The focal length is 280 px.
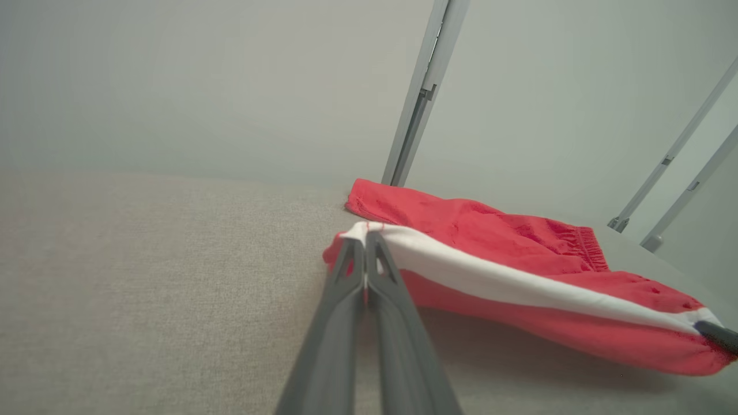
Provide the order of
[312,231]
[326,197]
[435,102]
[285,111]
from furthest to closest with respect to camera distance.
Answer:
1. [435,102]
2. [285,111]
3. [326,197]
4. [312,231]

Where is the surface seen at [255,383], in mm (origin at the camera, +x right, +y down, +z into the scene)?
(-61, 87, 149)

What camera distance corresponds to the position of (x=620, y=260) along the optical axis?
41.1 cm

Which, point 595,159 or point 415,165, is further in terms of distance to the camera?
point 595,159

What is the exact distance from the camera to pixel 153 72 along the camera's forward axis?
466 mm

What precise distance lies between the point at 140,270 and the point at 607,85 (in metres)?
1.060

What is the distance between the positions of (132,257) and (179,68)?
0.430 metres

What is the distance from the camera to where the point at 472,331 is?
21.6 cm

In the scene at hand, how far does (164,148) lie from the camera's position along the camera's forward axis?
1.762 ft

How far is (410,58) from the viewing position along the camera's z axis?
0.580 m

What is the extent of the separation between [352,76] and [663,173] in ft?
4.033

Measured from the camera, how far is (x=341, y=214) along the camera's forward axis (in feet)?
1.059

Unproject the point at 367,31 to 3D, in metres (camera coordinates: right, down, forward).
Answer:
(-0.004, -0.357, 0.530)

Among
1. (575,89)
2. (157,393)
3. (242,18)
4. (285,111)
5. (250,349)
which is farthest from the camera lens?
(575,89)

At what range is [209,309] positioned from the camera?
0.586 ft

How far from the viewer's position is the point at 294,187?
36.4 centimetres

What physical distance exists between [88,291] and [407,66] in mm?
613

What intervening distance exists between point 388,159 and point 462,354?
564 millimetres

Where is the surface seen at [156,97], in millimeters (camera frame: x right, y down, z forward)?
(-378, -217, 488)

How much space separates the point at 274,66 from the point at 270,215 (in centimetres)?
37.0

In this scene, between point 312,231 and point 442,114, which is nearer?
point 312,231

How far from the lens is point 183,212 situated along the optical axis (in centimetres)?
26.1

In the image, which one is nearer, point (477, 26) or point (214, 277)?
point (214, 277)
